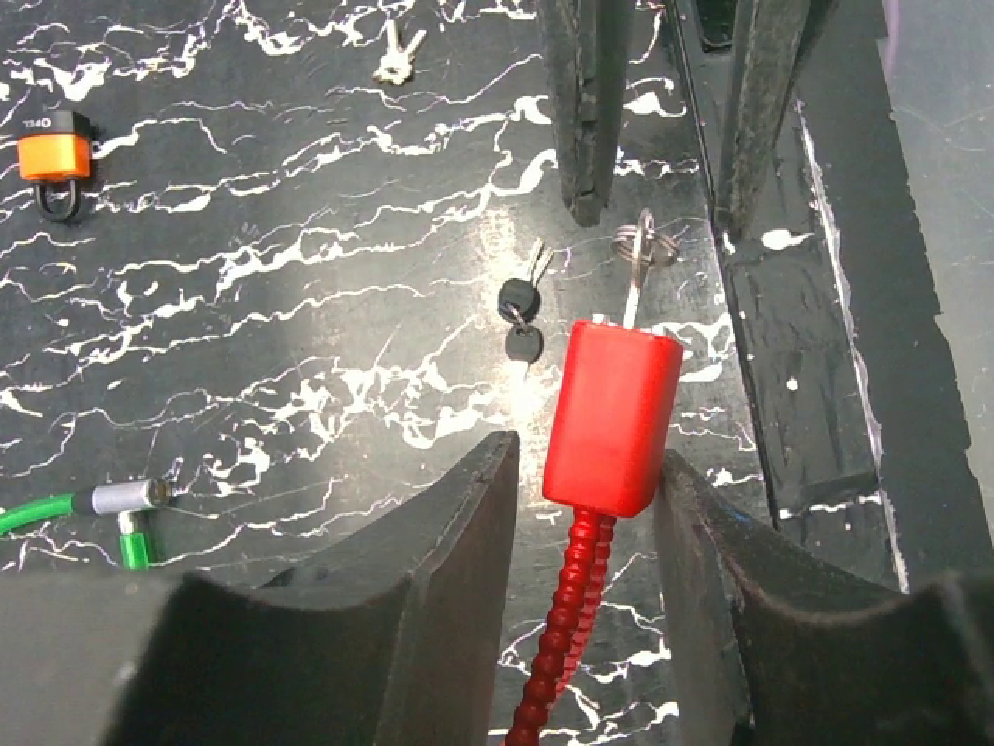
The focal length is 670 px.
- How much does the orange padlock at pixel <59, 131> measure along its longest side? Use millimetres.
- 73 millimetres.
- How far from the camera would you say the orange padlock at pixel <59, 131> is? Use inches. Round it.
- 18 inches.
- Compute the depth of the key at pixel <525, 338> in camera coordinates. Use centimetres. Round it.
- 42 centimetres.
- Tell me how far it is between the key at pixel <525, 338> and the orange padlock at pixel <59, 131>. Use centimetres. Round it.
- 35 centimetres.
